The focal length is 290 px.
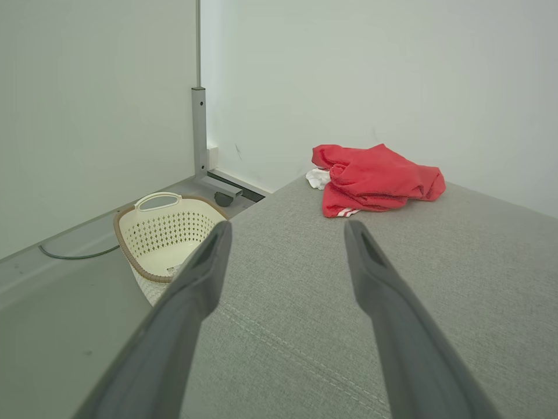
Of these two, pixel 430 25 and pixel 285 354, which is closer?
pixel 285 354

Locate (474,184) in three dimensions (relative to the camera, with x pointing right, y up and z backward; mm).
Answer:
(479, 63, -666)

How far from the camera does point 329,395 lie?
21.2cm

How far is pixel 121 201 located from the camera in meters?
0.78

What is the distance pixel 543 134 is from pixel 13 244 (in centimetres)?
116.5

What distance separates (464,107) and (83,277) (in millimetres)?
989

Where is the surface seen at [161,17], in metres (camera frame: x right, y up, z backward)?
(-0.301, 0.492, -0.724)

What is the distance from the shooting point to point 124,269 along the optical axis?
2.333ft

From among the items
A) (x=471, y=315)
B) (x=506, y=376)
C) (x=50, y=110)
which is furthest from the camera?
(x=50, y=110)

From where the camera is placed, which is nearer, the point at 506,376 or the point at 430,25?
the point at 506,376

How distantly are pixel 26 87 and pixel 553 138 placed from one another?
1.07 meters

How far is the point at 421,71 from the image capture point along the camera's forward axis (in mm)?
650

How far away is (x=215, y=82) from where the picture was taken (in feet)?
3.14

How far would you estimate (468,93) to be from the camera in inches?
24.21

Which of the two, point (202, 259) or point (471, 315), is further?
point (471, 315)

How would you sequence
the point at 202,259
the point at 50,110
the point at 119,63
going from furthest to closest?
the point at 119,63, the point at 50,110, the point at 202,259

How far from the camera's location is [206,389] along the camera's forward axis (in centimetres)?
22.9

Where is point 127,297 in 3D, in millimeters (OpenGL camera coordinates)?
(-348, -203, -636)

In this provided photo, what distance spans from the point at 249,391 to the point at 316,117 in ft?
2.42

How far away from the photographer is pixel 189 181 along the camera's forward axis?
1009 mm

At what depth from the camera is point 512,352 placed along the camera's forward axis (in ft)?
0.73

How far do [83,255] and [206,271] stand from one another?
81.1 centimetres

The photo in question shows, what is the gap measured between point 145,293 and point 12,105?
0.45 meters
